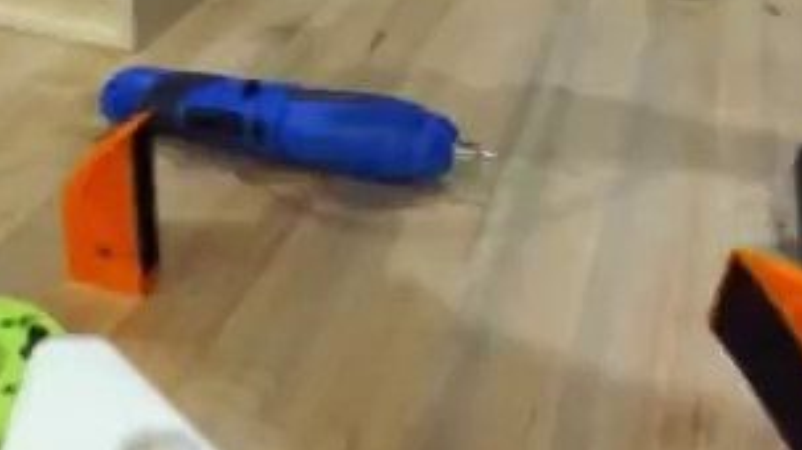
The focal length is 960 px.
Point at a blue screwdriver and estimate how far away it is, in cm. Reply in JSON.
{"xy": [334, 131], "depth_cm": 51.4}
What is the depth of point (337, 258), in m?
0.47
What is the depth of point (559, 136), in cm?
58.3
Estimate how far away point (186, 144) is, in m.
0.57
